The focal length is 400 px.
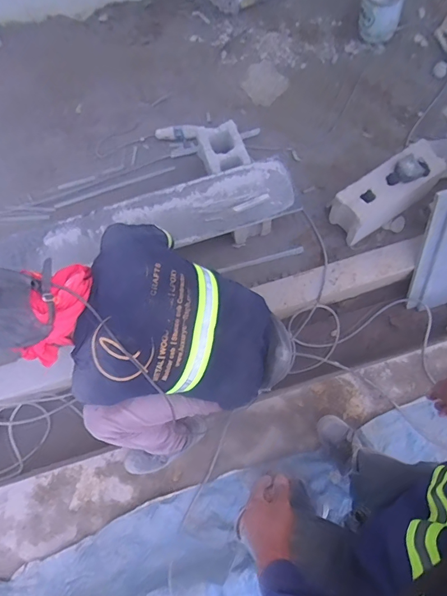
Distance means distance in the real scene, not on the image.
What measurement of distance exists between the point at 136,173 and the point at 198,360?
3.358ft

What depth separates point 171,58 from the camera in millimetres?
1758

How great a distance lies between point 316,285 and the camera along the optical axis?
1434 millimetres

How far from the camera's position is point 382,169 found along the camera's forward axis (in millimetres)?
1371

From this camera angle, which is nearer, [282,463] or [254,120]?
[282,463]

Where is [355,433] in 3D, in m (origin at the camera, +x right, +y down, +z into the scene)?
(0.460, 0.474, 1.311)

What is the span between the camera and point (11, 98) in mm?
1806

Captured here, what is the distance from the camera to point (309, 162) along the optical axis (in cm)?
157.8

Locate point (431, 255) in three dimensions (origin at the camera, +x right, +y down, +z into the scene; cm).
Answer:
(74.5, -15.1, 137.5)

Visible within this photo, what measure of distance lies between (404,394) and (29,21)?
216.6 cm

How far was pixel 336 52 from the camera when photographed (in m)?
1.70

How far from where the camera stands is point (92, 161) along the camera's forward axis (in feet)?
5.52

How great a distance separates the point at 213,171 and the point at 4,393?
109.5 centimetres

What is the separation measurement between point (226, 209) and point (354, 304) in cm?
65.7

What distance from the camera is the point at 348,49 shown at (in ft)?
5.53

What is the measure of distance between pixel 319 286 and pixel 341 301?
0.20 meters

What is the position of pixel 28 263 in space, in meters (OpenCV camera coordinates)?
(-0.633, -0.107, 1.393)

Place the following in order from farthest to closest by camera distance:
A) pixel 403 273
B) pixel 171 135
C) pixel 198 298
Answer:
pixel 171 135 → pixel 403 273 → pixel 198 298

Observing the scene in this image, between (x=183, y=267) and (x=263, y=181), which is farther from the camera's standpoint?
(x=263, y=181)

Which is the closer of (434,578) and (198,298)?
(434,578)

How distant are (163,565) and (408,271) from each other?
4.387 ft

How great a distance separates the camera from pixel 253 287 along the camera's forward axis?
58.54 inches

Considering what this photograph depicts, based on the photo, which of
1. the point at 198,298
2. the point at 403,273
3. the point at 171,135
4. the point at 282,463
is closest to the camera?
the point at 198,298
